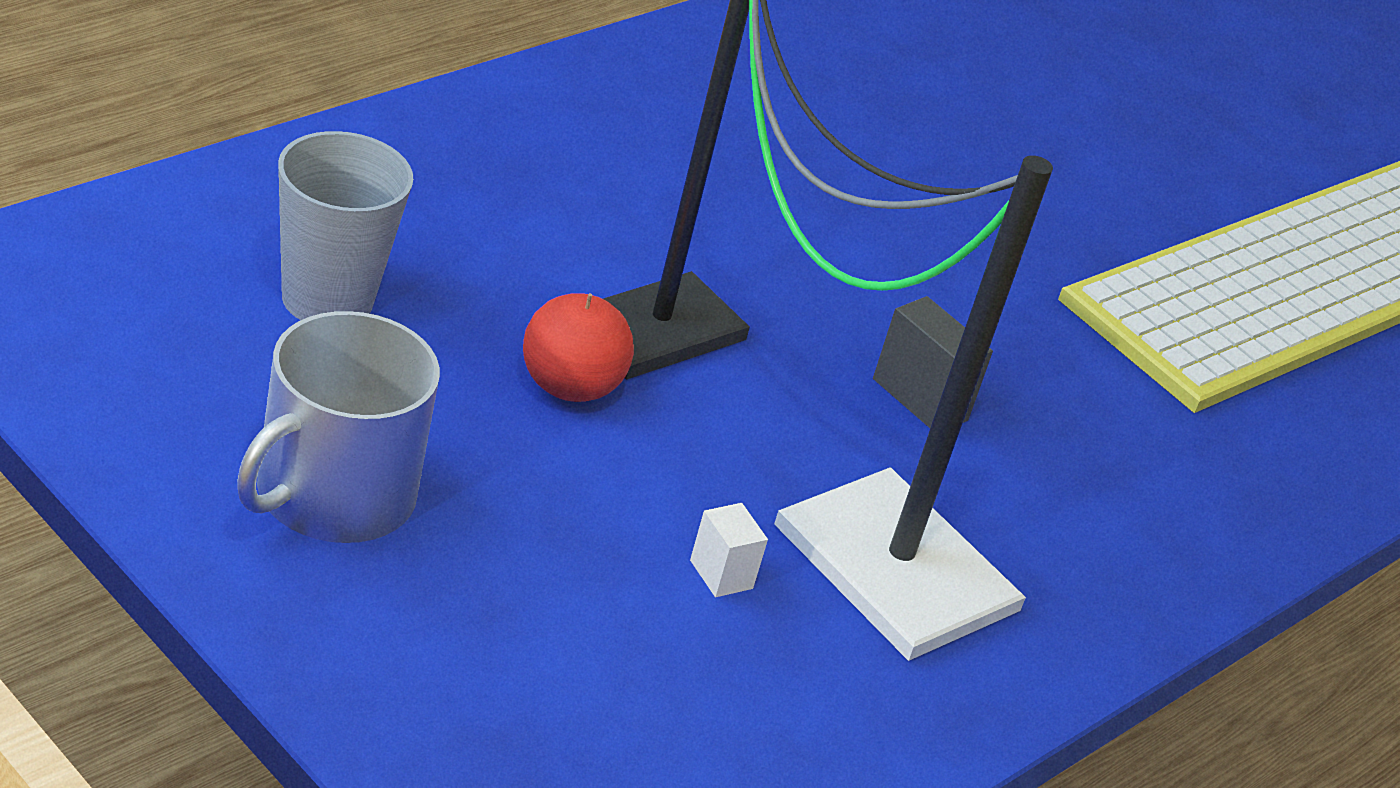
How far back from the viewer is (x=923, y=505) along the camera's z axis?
4.847ft

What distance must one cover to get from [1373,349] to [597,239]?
0.55m

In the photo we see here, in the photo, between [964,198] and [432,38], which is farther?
[432,38]

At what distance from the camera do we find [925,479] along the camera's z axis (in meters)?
1.47

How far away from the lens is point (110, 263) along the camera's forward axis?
158.8 centimetres

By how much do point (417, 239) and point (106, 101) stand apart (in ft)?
4.01

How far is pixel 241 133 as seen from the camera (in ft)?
9.15

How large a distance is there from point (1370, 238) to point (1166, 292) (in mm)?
204

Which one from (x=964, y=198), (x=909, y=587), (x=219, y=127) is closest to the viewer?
(x=964, y=198)

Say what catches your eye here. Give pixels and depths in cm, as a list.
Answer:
- cup (337, 238): 152.8 cm
- block (728, 549): 144.8 cm

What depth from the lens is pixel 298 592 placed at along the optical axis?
1.41 metres

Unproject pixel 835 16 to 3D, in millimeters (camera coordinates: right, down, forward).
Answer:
(105, -292, 1996)

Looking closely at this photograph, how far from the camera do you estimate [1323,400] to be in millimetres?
1740

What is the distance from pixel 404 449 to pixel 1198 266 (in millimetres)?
650

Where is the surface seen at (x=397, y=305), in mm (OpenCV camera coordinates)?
(-189, -55, 1614)

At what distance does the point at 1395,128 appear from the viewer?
204.2 centimetres

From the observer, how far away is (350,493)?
4.656 feet

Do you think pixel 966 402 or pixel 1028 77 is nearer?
pixel 966 402
